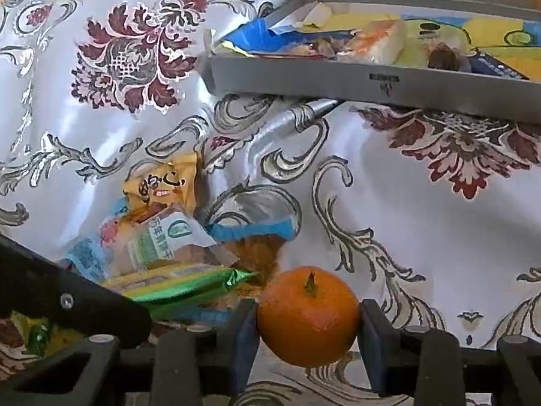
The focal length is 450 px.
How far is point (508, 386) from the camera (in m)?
0.07
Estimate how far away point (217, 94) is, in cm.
42.2
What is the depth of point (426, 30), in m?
0.49
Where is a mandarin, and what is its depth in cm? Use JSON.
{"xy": [308, 313], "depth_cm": 12.8}
